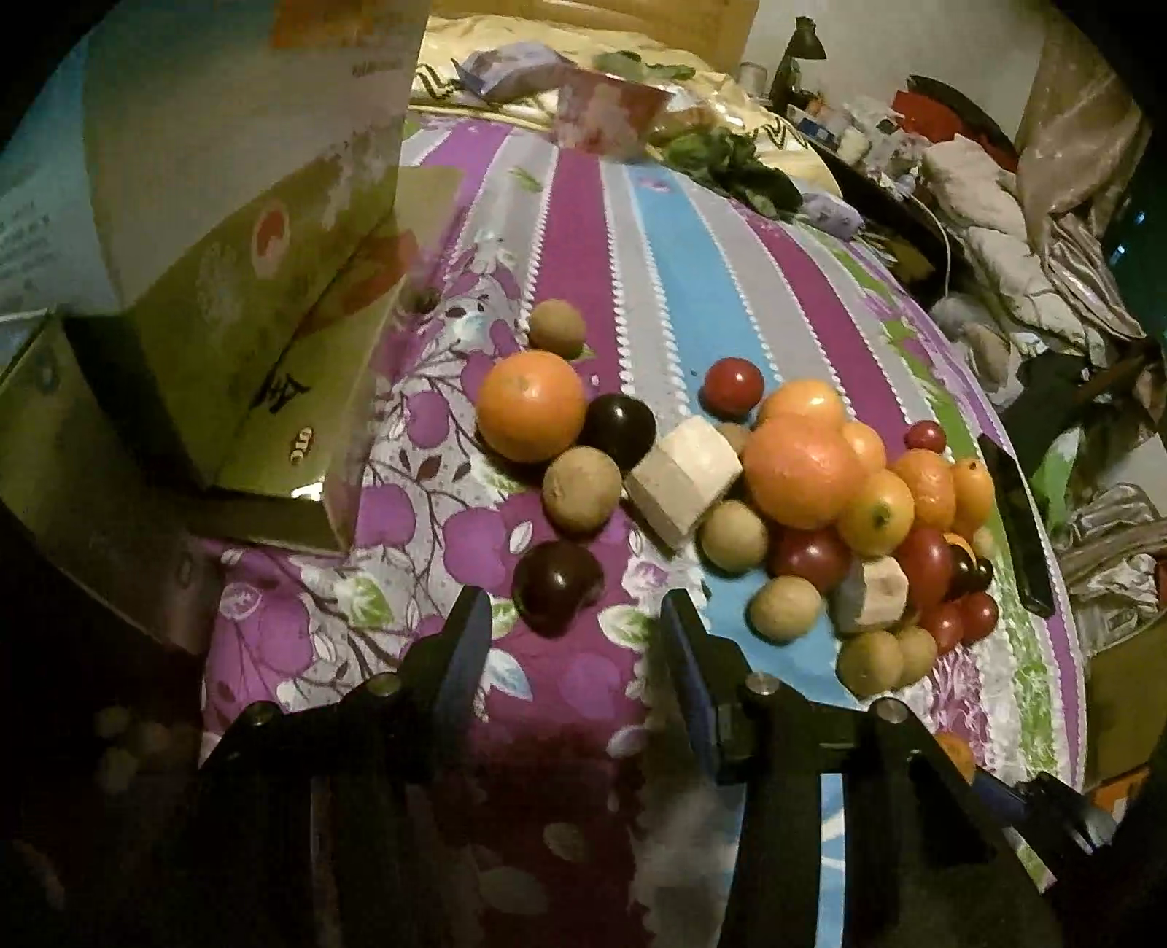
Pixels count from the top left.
required jaw opening for the large orange at <531, 405> ... 3 cm
required jaw opening for the dark plum at <559, 584> ... 3 cm
the dark plum at <559, 584> range from camera ... 12 cm
nearest pick (the large orange at <531, 405>, the pink tub at <610, 117>) ... The large orange
